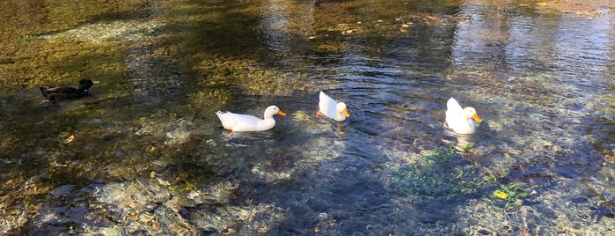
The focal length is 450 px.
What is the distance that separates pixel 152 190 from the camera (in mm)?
5480

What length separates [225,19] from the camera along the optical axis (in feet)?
49.3

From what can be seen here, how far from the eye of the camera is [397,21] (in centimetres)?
1396

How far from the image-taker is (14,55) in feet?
37.1

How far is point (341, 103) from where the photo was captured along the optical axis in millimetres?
6945

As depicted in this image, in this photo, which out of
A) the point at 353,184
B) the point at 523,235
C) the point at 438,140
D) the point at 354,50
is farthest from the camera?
the point at 354,50

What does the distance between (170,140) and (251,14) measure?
9.92 m

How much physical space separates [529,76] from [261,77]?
5.34 meters

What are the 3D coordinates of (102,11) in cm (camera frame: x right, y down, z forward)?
(-770, -402, 1686)

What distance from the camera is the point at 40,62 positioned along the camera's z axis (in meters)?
10.7

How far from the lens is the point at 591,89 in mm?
8000

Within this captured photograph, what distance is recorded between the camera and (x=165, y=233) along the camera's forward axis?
15.5 ft

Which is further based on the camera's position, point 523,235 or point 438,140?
point 438,140

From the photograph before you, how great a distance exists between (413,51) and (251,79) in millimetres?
4023

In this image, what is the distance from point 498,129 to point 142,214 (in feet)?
16.6

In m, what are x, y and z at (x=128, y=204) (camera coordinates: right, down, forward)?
(-2.07, 1.00, 5.20)

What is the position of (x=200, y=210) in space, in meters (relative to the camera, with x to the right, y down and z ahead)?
(-1.22, 1.04, 5.08)

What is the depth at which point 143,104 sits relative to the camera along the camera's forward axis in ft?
26.4

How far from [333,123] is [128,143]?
3118mm

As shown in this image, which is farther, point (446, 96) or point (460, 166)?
point (446, 96)

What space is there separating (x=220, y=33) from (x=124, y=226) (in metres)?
9.18

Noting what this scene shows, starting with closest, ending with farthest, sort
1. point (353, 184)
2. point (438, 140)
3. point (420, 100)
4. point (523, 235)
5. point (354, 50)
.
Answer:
point (523, 235) < point (353, 184) < point (438, 140) < point (420, 100) < point (354, 50)
